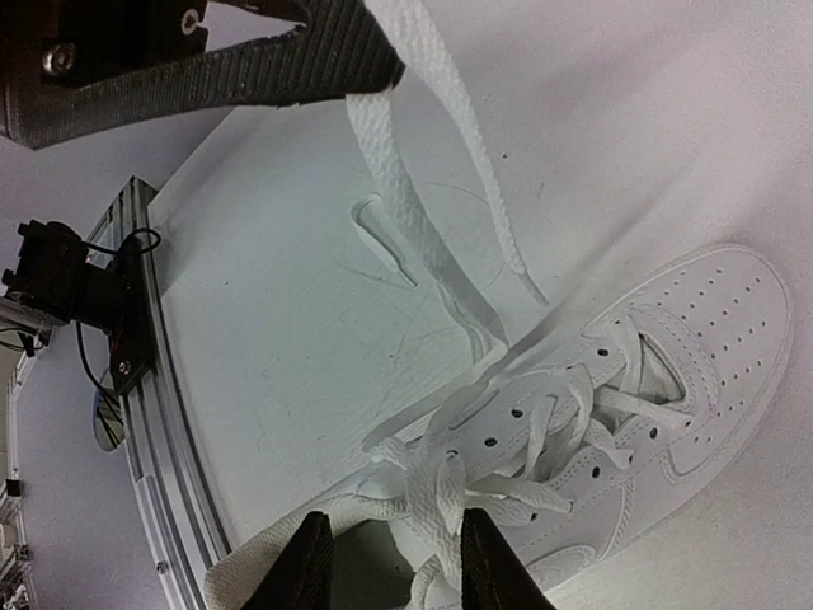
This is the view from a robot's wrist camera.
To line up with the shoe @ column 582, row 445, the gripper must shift right.
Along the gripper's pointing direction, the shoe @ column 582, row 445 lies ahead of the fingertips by 3 centimetres.
